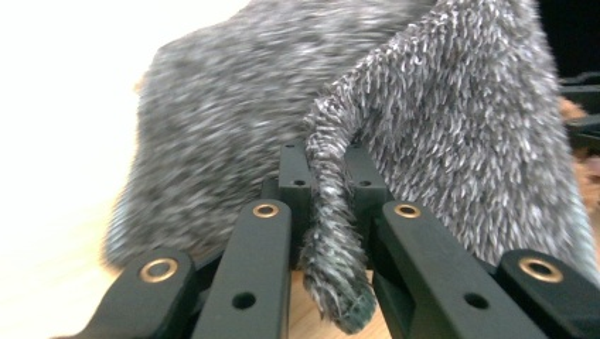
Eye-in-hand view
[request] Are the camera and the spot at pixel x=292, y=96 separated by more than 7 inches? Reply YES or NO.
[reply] NO.
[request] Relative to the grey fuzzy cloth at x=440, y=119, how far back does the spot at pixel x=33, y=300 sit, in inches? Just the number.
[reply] 1.0
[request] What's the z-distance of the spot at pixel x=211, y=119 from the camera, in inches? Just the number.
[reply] 5.2
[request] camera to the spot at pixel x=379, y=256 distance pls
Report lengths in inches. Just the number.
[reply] 3.1
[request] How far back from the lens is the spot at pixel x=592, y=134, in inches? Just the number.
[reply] 8.5
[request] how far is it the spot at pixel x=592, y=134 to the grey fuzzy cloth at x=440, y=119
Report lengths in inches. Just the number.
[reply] 6.9
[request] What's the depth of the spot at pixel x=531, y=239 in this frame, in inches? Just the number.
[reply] 4.2
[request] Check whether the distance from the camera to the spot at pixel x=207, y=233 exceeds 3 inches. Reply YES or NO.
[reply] YES.
